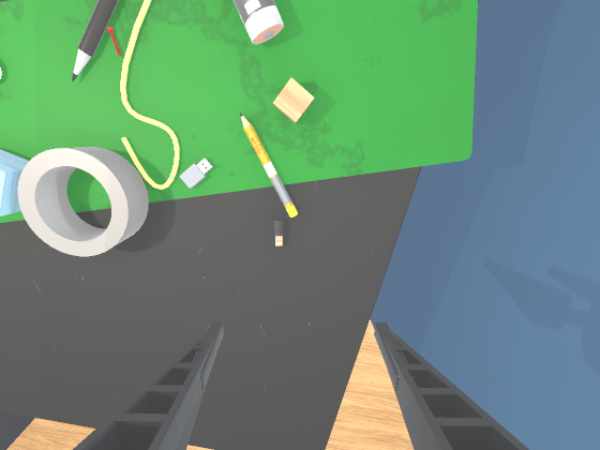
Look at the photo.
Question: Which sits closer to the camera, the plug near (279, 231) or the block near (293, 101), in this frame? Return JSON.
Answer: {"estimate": "block"}

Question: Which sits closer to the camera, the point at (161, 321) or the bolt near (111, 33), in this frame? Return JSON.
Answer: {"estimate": "bolt near (111, 33)"}

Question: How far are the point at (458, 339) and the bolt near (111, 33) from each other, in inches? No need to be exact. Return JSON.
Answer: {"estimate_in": 25}

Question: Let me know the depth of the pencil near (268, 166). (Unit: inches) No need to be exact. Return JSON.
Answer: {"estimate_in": 14}

